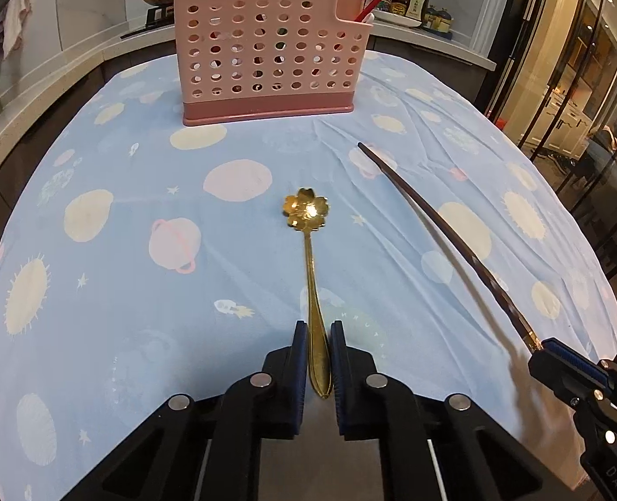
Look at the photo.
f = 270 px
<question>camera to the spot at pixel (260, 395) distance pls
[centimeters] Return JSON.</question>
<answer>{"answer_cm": 7.2}</answer>
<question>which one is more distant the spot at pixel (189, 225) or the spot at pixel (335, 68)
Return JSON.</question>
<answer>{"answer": "spot at pixel (335, 68)"}</answer>
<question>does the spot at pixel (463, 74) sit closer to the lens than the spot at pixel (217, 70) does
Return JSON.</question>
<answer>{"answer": false}</answer>
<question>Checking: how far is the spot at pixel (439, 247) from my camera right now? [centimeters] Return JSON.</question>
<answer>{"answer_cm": 16.7}</answer>
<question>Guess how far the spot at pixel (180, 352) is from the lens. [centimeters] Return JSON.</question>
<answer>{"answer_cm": 11.4}</answer>
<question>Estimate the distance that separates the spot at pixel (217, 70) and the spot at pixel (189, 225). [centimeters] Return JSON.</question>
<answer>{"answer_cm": 14.8}</answer>
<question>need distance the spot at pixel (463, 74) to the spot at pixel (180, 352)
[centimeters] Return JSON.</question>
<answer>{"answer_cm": 113.1}</answer>
